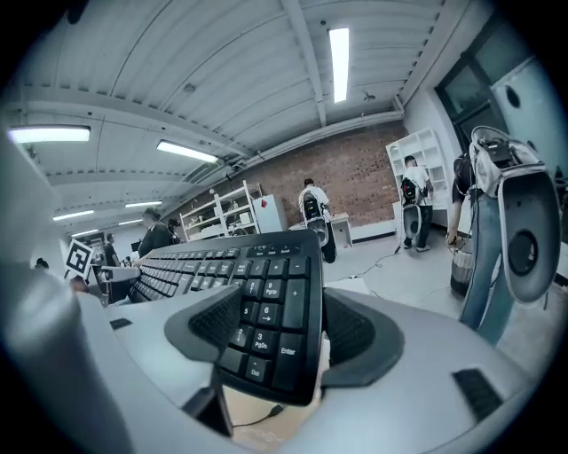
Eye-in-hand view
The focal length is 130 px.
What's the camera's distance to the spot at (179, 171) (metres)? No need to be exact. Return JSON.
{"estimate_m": 3.0}

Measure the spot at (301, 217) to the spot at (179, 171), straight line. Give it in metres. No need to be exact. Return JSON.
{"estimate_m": 3.5}

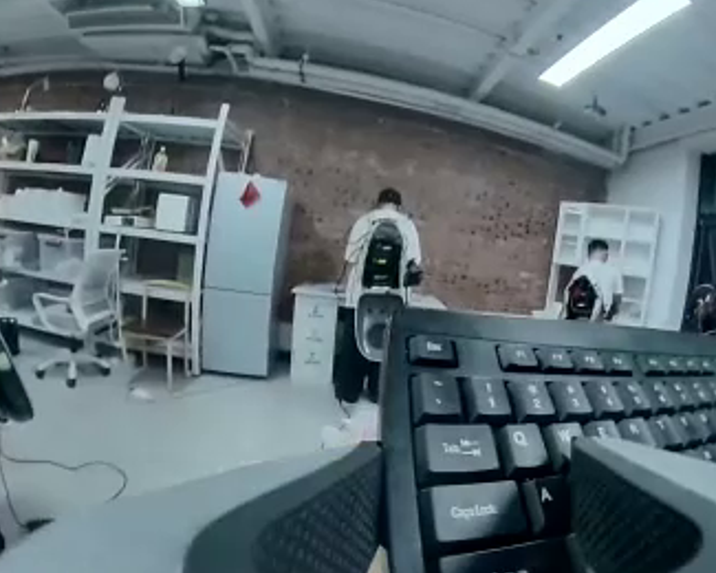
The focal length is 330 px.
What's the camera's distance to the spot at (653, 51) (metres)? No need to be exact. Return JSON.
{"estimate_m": 1.4}

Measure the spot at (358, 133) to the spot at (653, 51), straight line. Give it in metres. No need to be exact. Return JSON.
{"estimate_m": 2.6}

